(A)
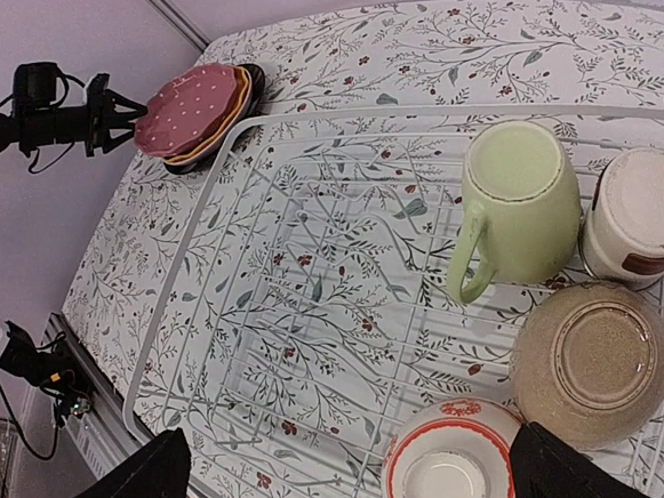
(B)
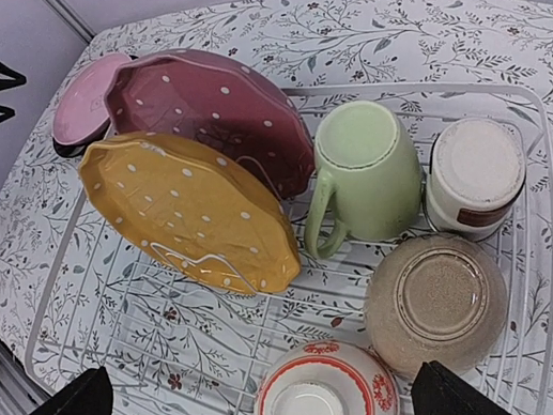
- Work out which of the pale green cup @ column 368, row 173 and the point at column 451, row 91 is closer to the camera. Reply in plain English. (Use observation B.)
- Looking at the pale green cup @ column 368, row 173 and the point at column 451, row 91, the camera sits closer to the pale green cup @ column 368, row 173.
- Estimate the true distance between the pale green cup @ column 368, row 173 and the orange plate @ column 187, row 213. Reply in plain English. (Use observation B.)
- In the real scene, the pale green cup @ column 368, row 173 and the orange plate @ column 187, row 213 are separated by 0.137 m, point to point.
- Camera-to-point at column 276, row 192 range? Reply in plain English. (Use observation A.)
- Looking through the camera, the point at column 276, row 192 is about 0.468 m away.
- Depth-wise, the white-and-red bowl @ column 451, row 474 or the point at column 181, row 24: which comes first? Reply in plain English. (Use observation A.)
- Weighing the white-and-red bowl @ column 451, row 474 against the point at column 181, row 24 for camera distance, the nearer is the white-and-red bowl @ column 451, row 474.
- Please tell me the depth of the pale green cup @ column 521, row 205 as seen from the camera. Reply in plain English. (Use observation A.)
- The camera sees the pale green cup @ column 521, row 205 at a depth of 0.183 m.
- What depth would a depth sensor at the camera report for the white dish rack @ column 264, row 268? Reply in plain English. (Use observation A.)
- Measured from the camera, the white dish rack @ column 264, row 268 is 0.427 m away.
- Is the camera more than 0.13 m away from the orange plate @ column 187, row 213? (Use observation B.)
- yes
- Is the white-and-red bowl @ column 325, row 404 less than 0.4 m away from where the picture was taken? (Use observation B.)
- yes
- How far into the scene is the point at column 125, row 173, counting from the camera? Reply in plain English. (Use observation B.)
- The picture puts the point at column 125, row 173 at a depth of 0.262 m.
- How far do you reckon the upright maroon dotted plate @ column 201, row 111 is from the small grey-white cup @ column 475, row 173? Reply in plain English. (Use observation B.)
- As the crow flies, the upright maroon dotted plate @ column 201, row 111 to the small grey-white cup @ column 475, row 173 is 0.212 m.
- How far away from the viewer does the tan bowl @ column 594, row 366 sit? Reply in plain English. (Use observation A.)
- The picture puts the tan bowl @ column 594, row 366 at a depth of 0.167 m.
